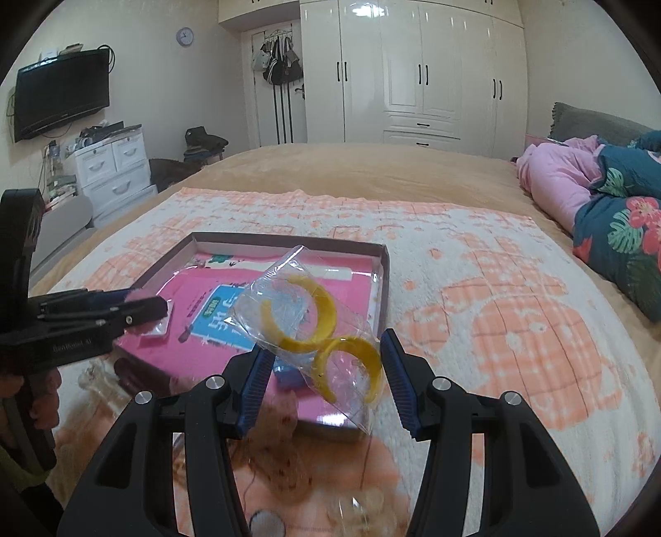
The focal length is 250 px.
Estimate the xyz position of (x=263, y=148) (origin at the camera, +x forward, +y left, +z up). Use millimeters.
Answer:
(1413, 400, 761)

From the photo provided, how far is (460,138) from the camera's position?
2046mm

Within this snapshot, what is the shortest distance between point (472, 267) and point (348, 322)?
0.281 m

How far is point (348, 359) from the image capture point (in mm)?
117

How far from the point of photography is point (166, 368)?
206 mm

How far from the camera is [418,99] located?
194.7 cm

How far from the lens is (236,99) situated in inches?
98.88

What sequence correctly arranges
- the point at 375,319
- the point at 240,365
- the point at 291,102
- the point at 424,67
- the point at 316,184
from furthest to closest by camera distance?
1. the point at 291,102
2. the point at 424,67
3. the point at 316,184
4. the point at 375,319
5. the point at 240,365

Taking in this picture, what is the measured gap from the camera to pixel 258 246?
1.161 feet

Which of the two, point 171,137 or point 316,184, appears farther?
point 171,137

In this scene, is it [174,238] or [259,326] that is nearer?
[259,326]

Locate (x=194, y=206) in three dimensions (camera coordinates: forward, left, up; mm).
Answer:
(580, 347, 169)

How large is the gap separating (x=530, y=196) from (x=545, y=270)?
2.041 feet

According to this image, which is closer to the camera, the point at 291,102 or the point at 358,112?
the point at 358,112

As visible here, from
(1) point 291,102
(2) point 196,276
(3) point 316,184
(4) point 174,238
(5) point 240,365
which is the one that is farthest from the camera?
(1) point 291,102

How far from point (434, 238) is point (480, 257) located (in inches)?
3.26

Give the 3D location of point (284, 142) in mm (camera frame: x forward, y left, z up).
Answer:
(2973, 564, 1673)

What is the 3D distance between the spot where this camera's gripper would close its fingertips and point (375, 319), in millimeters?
136

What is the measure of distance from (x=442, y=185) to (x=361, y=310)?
587 mm

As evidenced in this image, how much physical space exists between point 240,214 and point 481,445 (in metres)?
0.541

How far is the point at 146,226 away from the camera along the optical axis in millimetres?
495

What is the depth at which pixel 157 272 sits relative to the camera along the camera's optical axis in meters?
0.300

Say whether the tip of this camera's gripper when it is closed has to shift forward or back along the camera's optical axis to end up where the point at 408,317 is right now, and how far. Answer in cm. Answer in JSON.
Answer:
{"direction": "forward", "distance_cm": 12.5}

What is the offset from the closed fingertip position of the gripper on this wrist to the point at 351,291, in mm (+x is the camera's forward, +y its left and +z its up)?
(166, -26, 13)

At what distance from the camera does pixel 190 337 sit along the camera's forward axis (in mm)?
241

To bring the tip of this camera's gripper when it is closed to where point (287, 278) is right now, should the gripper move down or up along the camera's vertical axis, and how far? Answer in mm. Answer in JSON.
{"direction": "up", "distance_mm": 33}

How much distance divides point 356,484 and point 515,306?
0.878ft
